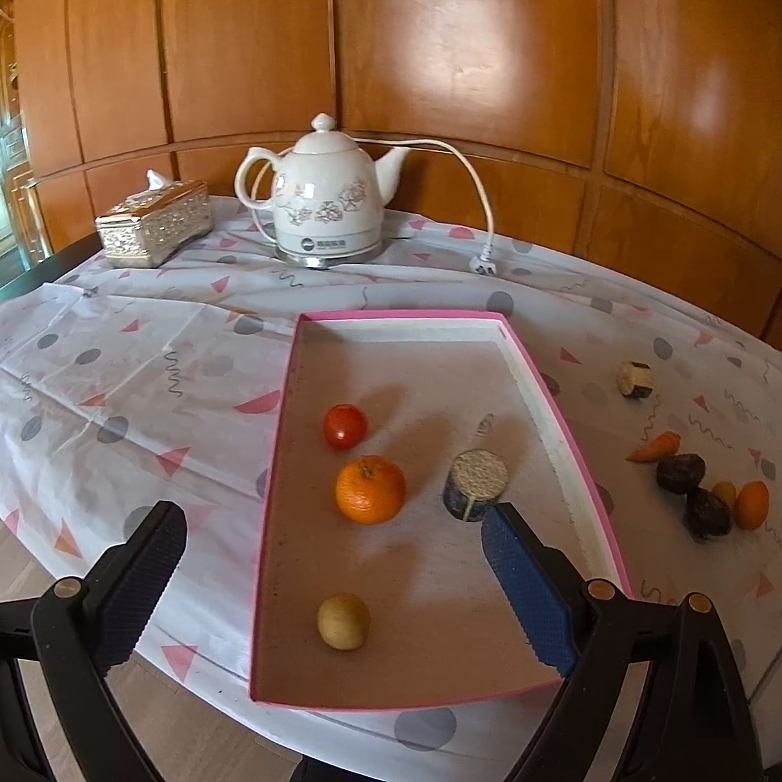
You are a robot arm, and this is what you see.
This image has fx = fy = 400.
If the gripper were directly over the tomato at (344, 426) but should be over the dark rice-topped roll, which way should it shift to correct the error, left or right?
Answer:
Right
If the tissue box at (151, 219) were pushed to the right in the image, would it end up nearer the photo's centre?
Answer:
Yes
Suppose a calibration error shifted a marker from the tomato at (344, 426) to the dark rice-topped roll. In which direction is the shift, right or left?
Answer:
Right
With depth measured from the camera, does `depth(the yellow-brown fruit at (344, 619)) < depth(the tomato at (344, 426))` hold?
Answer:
Yes
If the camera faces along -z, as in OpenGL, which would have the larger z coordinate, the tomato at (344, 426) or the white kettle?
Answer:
The tomato
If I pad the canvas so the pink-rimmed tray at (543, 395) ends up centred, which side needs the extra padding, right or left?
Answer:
Right
